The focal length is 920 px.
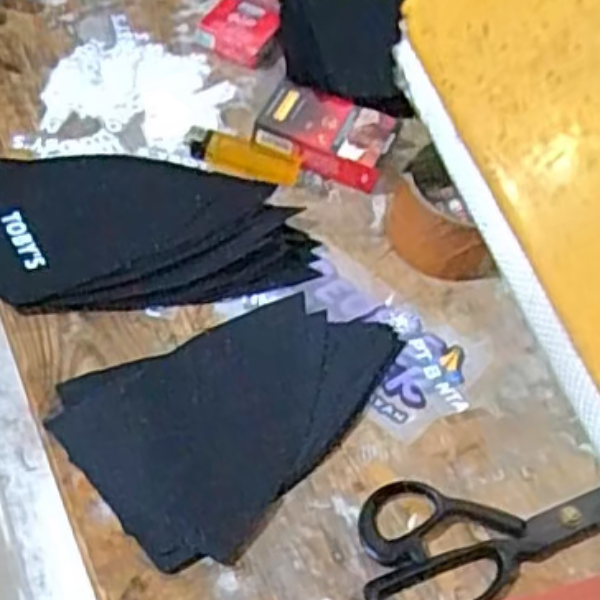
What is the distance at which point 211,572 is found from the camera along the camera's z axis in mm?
463

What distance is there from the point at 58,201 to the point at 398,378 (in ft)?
0.804

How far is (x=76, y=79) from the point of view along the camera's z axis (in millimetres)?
674

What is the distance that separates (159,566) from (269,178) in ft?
0.960

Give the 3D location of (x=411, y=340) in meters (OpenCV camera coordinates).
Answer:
(0.068, 0.026, 0.583)

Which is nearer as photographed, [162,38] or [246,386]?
[246,386]

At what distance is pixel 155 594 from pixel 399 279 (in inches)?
10.65

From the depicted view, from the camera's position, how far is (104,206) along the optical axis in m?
0.603

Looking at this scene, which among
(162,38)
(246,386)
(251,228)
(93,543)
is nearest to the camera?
(93,543)

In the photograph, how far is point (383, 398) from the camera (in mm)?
552

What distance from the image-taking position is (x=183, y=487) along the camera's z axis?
1.603 feet

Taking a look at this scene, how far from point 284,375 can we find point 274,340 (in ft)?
0.084

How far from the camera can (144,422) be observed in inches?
20.04

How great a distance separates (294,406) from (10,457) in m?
0.786

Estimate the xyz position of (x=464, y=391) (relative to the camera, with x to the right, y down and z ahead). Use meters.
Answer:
(0.098, 0.056, 0.565)

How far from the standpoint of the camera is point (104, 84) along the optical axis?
0.678 meters

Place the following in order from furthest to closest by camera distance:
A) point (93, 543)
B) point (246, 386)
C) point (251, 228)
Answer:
point (251, 228) → point (246, 386) → point (93, 543)

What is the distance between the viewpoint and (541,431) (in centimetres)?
55.6

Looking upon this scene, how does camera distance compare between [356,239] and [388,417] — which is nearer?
[388,417]

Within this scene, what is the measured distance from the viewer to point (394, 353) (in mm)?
574

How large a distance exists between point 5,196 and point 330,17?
28.3 centimetres

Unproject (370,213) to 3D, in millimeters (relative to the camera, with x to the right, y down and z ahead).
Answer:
(47, -57, 647)

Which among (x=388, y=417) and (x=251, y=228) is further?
(x=251, y=228)
